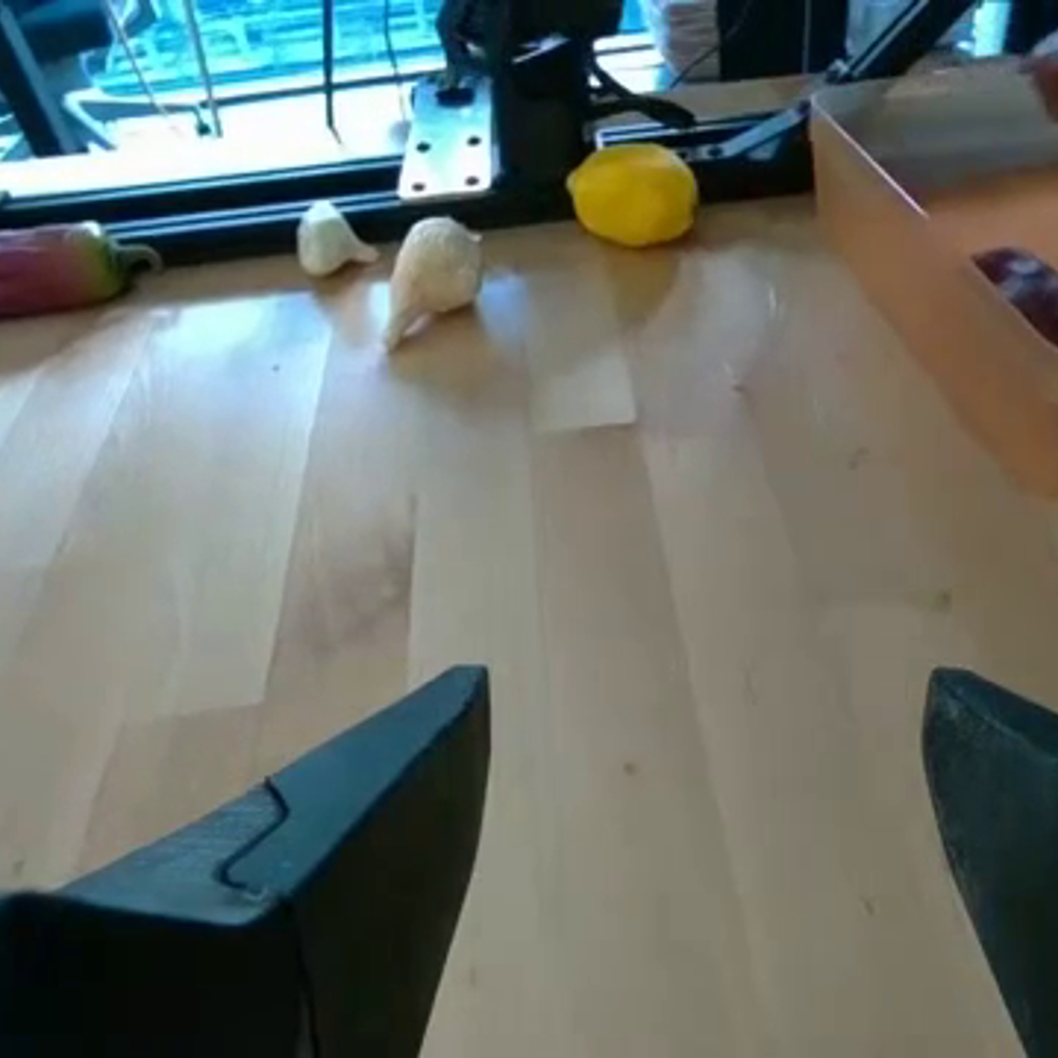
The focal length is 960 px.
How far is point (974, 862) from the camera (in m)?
0.09
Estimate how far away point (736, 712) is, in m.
0.30
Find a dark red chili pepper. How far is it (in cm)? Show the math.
Position in the image: (57, 265)
Edges: (33, 230), (42, 311)
Span in pixels = √((42 − 33)² + (311 − 230)²) = 81 px
Real span ≈ 4.2 cm
Depth = focal length × real span ÷ span in pixels = 960 × 4.2 ÷ 81 = 49.8 cm
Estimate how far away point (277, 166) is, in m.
0.57
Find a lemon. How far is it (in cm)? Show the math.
Position in the image: (633, 180)
Edges: (571, 195), (697, 195)
Span in pixels = 697 − 571 = 126 px
Real span ≈ 6.7 cm
Depth = focal length × real span ÷ span in pixels = 960 × 6.7 ÷ 126 = 51.0 cm
